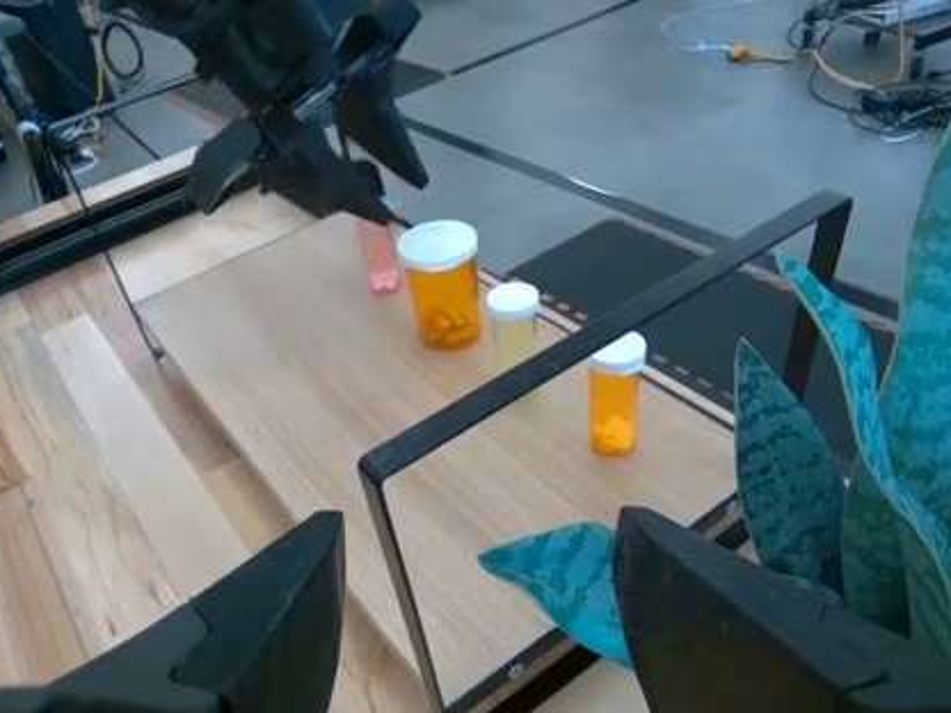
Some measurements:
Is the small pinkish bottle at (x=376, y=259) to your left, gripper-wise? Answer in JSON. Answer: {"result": true}
